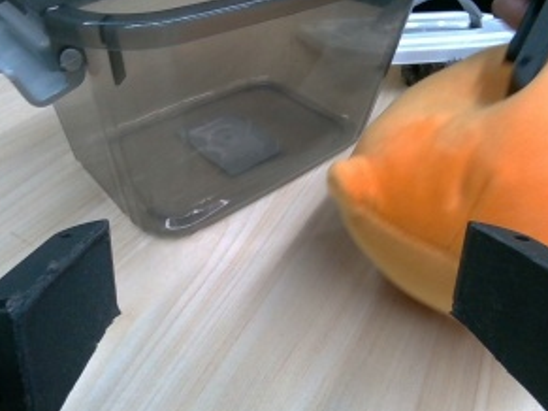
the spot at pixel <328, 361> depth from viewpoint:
19.1 centimeters.
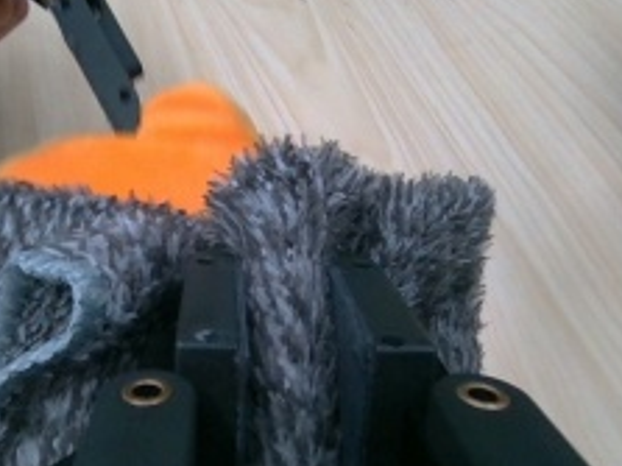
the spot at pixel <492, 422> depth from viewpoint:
6.7 centimeters.
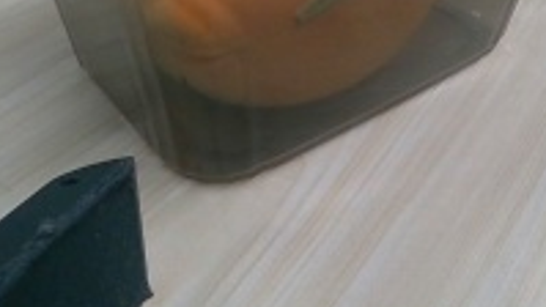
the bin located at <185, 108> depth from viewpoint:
21.1 centimeters.
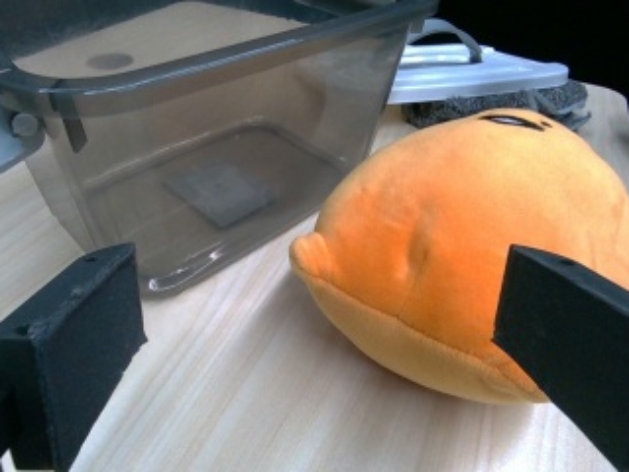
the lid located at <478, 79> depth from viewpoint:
37.4 centimeters.
